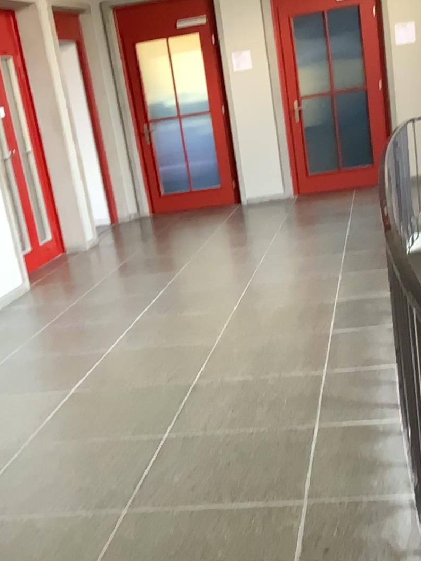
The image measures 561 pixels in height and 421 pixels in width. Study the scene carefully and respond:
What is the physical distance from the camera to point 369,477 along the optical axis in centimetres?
318

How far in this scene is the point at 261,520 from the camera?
2960mm

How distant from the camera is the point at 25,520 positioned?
3215mm

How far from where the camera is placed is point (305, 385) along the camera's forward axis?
420cm

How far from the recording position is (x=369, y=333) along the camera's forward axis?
15.7 ft

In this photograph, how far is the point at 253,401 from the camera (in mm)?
4077

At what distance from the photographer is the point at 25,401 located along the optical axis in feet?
15.0

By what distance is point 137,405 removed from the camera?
424 centimetres
